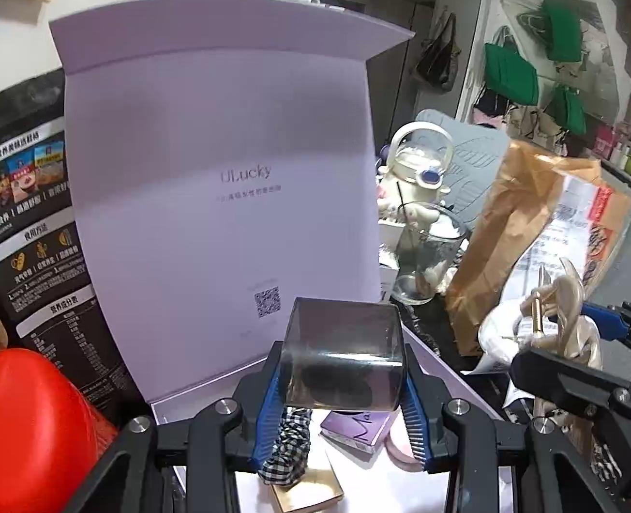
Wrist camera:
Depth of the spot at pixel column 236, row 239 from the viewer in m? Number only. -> 0.185
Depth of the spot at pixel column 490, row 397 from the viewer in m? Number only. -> 0.250
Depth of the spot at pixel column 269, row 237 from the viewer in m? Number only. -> 0.197
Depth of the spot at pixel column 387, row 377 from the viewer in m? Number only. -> 0.090
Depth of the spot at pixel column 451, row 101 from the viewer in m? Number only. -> 1.647
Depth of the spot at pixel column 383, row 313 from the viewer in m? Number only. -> 0.111
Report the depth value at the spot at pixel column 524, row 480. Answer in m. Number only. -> 0.044
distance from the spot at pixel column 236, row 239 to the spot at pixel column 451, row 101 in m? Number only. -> 2.025
